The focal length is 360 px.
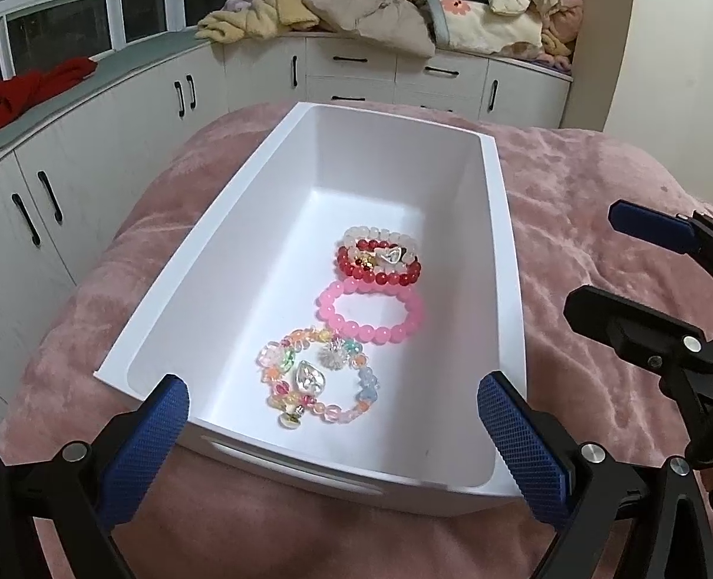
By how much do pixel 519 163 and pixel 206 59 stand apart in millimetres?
1202

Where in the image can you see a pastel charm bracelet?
(318,380)

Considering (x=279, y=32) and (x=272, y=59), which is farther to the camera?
(x=272, y=59)

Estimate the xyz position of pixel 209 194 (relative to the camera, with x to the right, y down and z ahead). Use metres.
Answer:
(-0.157, -0.102, 0.357)

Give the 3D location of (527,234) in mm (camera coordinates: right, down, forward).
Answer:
(185, -57, 356)

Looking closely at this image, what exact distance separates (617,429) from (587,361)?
0.218ft

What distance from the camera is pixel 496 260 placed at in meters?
0.192

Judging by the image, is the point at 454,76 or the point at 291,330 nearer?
the point at 291,330

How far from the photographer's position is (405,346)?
10.35 inches

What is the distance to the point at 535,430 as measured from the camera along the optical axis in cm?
8.0

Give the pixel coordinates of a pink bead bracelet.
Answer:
(372, 313)

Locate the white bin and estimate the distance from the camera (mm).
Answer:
[501, 224], 211 mm

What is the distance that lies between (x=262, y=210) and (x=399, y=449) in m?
0.189

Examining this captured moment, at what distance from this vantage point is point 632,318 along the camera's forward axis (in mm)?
96

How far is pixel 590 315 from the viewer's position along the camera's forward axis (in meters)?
0.107

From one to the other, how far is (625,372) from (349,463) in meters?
0.252

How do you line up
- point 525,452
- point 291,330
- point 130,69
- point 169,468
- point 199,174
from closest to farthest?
1. point 525,452
2. point 169,468
3. point 291,330
4. point 199,174
5. point 130,69

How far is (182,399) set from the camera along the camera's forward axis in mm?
100

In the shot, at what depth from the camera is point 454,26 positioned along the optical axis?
100.2 cm

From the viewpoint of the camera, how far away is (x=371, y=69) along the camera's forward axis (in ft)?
3.919
